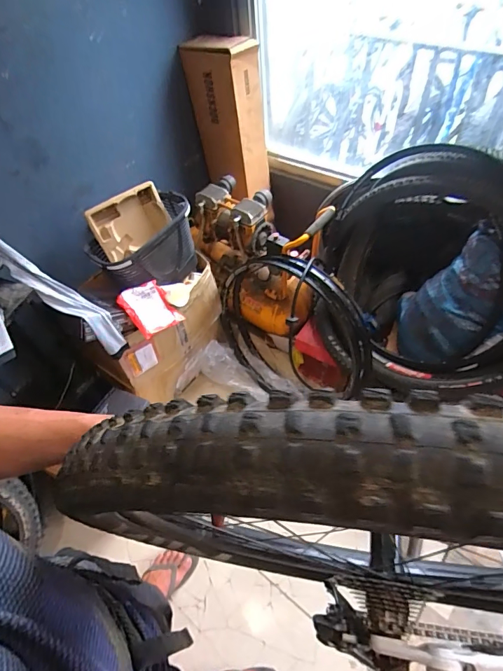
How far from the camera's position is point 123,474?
23.7 centimetres

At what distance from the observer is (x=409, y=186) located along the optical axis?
112.3 cm

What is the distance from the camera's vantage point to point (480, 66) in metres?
1.847

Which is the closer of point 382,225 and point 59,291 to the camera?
point 59,291

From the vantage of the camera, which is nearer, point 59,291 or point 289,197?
point 59,291

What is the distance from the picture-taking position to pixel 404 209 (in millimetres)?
1280

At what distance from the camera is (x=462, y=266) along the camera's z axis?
3.810 ft

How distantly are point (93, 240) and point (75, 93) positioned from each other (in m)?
0.434

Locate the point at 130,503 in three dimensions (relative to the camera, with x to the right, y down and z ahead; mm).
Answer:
(-73, 102, 242)

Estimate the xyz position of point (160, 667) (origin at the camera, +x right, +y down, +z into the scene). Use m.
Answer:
(-0.103, 0.374, 0.453)

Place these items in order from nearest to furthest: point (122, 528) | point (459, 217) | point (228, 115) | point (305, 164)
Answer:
point (122, 528) → point (459, 217) → point (228, 115) → point (305, 164)

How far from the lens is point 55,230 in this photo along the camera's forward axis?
1.199m

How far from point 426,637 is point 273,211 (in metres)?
1.631

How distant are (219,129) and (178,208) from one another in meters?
0.379

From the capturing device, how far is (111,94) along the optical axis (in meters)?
1.299

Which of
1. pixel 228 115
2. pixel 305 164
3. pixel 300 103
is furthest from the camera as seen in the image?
pixel 300 103

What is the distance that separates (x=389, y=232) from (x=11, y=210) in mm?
1160

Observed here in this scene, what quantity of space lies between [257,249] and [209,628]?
120.6cm

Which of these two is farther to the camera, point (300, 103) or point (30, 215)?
point (300, 103)

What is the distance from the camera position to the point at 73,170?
1.198 m

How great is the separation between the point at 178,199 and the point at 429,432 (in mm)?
1212

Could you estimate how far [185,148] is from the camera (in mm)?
1471

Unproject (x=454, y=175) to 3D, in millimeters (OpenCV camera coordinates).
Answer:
(543, -429, 1075)
